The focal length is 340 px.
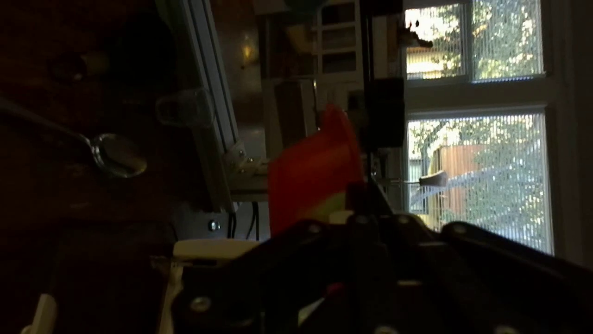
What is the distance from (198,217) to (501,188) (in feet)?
7.270

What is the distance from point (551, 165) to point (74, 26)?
249.3 cm

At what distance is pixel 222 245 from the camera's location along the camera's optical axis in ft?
1.377

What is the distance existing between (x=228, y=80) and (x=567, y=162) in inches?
89.00

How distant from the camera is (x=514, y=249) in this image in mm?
109

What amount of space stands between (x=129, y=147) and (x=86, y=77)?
3.29 inches

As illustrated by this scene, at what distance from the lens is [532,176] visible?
2152mm

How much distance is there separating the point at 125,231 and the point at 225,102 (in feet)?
0.894

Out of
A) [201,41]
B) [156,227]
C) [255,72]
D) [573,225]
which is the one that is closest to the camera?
[156,227]

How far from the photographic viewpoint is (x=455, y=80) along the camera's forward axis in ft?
7.313

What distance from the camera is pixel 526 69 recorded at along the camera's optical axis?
7.282ft

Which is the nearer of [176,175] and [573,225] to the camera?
[176,175]

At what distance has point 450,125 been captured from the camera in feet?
7.454

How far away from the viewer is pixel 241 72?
0.732 m

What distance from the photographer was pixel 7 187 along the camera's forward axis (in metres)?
0.265

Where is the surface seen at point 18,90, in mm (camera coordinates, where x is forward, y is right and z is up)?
(274, -226, 63)

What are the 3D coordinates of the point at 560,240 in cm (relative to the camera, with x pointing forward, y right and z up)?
(209.0, 160.3, -44.8)

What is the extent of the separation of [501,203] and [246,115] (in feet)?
6.761

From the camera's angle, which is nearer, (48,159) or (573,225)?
(48,159)

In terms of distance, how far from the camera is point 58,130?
307mm

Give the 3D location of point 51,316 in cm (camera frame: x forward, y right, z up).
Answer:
(26.1, -19.1, -11.4)

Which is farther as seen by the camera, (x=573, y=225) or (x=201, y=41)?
(x=573, y=225)

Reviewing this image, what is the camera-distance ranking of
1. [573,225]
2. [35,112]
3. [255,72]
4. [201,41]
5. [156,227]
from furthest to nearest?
[573,225] → [255,72] → [201,41] → [156,227] → [35,112]
